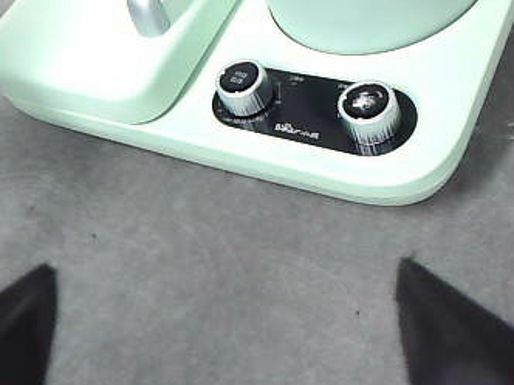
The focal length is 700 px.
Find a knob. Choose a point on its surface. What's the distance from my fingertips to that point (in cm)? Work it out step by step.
Where the fingertips would meet: at (228, 285), depth ≈ 12.3 cm
Knob: at (243, 82), depth ≈ 43.6 cm
Ahead = object depth - fingertip depth = 43.6 - 12.3 = 31.3 cm
Right of the fingertips ≈ 1.2 cm
Down from the fingertips ≈ -5.2 cm
Straight-line distance = √(ahead² + right² + down²) = √(31.3² + 1.2² + (-5.2)²) = 31.8 cm
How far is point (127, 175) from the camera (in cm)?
52.3
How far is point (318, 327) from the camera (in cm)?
40.3
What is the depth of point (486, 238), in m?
0.401
